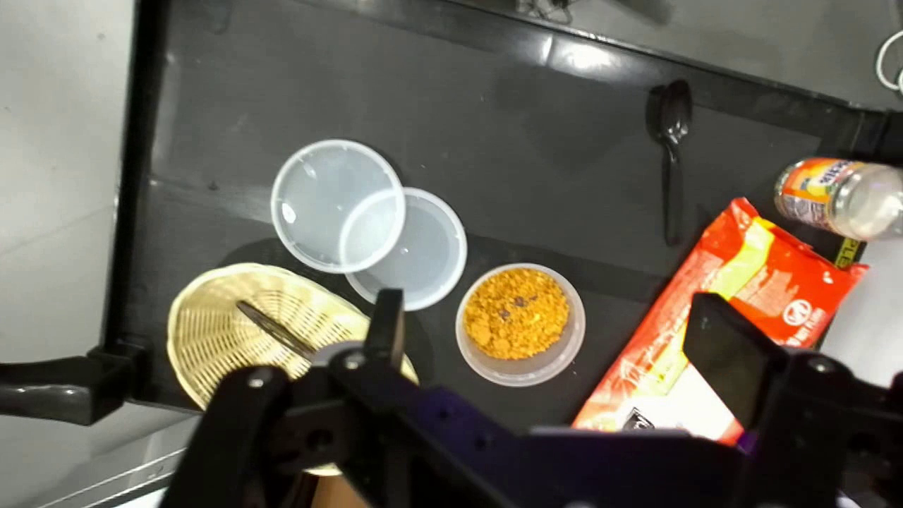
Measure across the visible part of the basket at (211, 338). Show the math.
Physical span ≈ 15.5 cm
Edge pixels: (167, 353), (337, 295)
Apparent span = sqrt((337 - 167)^2 + (353 - 295)^2) = 180 px
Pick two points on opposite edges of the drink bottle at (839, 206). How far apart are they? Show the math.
Physical span ≈ 6.4 cm
Edge pixels: (836, 233), (845, 160)
Apparent span = sqrt((845 - 836)^2 + (233 - 160)^2) = 74 px
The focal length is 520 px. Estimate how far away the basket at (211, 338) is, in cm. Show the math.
Distance from the camera = focal length * physical span / apparent span = 520 * 15.5 / 180 = 44.8 cm
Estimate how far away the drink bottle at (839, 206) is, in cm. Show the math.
Distance from the camera = focal length * physical span / apparent span = 520 * 6.4 / 74 = 45.0 cm
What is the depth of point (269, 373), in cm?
10.6
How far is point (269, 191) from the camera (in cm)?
47.2
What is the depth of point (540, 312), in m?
0.501
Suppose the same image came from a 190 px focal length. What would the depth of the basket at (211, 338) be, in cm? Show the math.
Distance from the camera = focal length * physical span / apparent span = 190 * 15.5 / 180 = 16.4 cm
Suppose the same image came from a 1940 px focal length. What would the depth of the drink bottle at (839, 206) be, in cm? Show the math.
Distance from the camera = focal length * physical span / apparent span = 1940 * 6.4 / 74 = 167.8 cm
